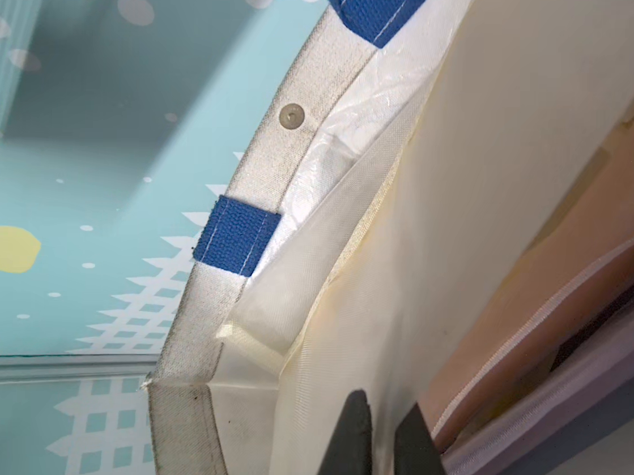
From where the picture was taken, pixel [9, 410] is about 773 millimetres away.
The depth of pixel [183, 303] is 231 millimetres.
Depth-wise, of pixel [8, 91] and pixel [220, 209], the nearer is pixel [220, 209].
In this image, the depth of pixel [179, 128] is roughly 378 millimetres.
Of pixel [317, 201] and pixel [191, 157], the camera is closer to pixel [317, 201].
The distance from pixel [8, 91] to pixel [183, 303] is 236 millimetres.
